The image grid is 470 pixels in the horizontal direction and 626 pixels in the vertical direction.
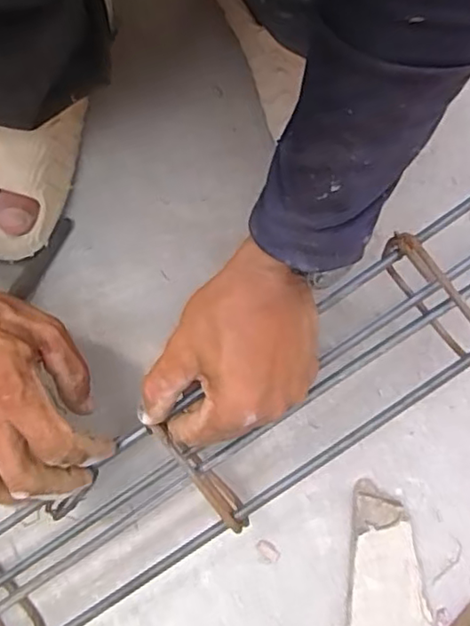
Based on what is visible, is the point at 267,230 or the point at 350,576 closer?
the point at 267,230

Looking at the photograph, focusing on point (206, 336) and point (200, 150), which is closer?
point (206, 336)

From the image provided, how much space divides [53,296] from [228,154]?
201mm

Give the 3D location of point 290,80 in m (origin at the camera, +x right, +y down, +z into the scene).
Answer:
(0.047, -0.196, 0.507)

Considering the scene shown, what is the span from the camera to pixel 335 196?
31.6 centimetres

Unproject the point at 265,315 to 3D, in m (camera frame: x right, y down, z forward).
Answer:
(0.017, 0.001, 0.357)

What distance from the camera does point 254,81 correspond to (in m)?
0.553

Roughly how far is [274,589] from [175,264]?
27.3cm

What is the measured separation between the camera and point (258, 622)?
0.487 m

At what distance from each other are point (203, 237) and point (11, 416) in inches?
9.56

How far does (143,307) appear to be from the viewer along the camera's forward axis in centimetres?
53.7

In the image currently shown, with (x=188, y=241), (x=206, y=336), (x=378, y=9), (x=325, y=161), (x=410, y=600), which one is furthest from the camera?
(x=188, y=241)

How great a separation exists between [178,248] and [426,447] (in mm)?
266

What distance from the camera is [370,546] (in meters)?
0.481

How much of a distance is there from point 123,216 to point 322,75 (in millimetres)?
286

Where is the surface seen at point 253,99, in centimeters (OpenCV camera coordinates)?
(1.7, -19.9, 56.2)

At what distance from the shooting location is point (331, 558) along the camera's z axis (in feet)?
1.624

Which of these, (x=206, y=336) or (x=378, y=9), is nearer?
(x=378, y=9)

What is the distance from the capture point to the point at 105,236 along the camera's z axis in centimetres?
54.4

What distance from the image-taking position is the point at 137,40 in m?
0.574

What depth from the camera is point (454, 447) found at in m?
0.513

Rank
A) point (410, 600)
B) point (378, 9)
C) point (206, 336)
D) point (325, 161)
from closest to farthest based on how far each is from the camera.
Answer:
point (378, 9) < point (325, 161) < point (206, 336) < point (410, 600)

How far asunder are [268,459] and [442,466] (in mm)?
139
